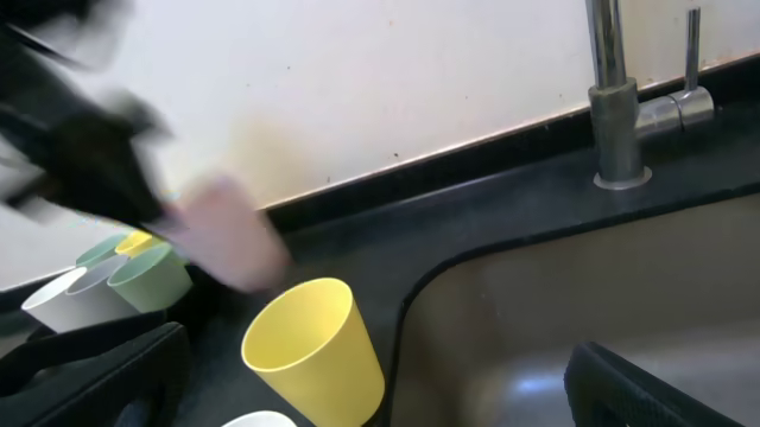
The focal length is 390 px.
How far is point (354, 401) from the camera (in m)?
0.24
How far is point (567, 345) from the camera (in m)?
0.37
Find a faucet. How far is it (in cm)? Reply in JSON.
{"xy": [629, 122], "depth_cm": 33.1}
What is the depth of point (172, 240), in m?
0.31
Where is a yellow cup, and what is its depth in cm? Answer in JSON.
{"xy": [336, 373], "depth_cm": 22.3}
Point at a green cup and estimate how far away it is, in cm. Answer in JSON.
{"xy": [151, 282], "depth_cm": 42.4}
